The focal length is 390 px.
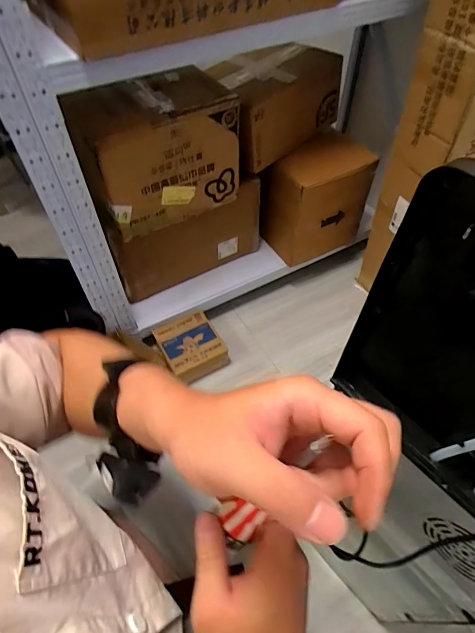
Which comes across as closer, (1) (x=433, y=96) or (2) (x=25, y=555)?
(2) (x=25, y=555)

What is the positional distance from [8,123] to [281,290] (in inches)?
44.04

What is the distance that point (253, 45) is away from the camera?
0.888 m

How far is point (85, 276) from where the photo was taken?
107.4 centimetres

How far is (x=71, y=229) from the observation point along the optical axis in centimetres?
94.8

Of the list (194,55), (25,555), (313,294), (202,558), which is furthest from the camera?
(313,294)

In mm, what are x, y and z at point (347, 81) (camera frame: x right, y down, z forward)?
(438, -934, 1539)

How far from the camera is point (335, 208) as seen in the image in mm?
1328

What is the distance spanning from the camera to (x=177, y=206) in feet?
3.677

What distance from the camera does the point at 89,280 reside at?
1087mm

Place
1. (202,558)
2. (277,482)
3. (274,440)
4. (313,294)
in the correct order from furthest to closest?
(313,294), (202,558), (274,440), (277,482)

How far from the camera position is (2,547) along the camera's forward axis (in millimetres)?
225

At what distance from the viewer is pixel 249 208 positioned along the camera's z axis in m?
1.337

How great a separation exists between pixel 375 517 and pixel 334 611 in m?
1.047

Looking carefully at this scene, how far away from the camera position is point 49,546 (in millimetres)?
249

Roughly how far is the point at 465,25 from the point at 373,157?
17.65 inches

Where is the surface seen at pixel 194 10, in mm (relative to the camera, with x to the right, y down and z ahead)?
(-77, -552, 699)

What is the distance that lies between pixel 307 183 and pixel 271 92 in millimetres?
281

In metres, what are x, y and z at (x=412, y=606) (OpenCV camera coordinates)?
(0.310, 0.516, 0.687)

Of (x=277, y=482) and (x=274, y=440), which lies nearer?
(x=277, y=482)

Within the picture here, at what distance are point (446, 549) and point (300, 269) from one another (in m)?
1.161

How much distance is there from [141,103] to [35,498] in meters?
1.073
